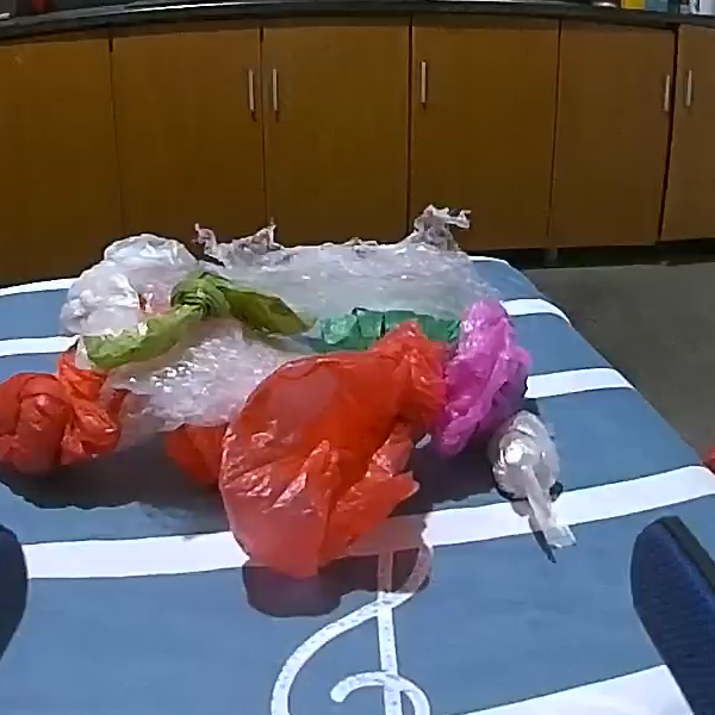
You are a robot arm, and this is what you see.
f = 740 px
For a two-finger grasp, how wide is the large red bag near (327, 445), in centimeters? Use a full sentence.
For the large red bag near (327, 445), the width is 8.3 centimeters.
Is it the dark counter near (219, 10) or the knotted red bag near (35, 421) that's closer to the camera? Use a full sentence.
Weighing the dark counter near (219, 10) against the knotted red bag near (35, 421) for camera distance, the nearer is the knotted red bag.
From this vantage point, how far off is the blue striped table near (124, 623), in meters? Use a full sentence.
Seen from the camera, the blue striped table near (124, 623) lies at a depth of 0.302 meters.
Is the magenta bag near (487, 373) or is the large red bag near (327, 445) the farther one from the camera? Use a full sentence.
Of the magenta bag near (487, 373) and the large red bag near (327, 445), the one with the larger depth is the magenta bag.
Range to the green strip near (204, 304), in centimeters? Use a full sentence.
Relative to the camera, the green strip near (204, 304) sits at a depth of 42.5 centimeters.
